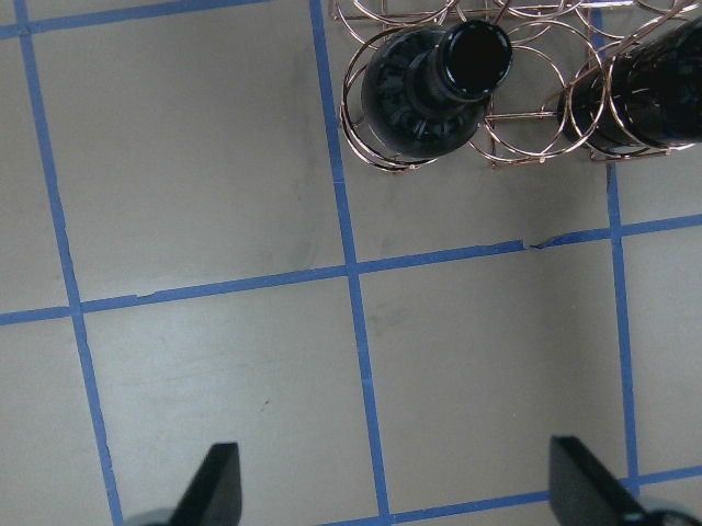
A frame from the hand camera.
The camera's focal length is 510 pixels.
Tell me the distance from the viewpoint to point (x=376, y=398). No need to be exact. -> 46 cm or so.
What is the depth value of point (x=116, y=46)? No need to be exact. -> Close to 42 cm.
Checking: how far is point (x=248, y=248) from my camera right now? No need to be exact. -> Point (x=248, y=248) sits about 44 cm away.
